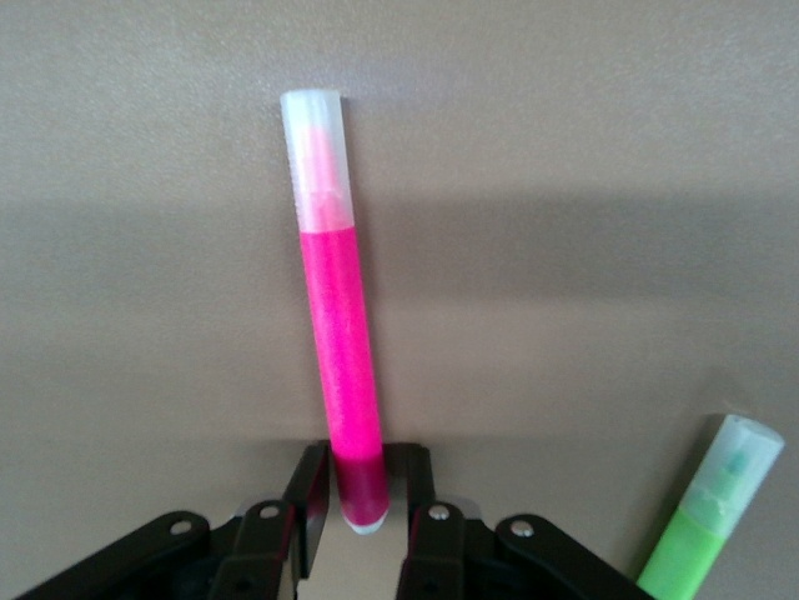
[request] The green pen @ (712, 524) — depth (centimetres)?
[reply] 15.0 cm
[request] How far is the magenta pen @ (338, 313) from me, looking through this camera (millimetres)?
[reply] 134 mm
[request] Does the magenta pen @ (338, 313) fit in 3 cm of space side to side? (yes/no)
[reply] yes
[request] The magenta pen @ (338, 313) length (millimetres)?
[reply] 131 mm
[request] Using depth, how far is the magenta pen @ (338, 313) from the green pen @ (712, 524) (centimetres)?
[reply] 13.3 cm
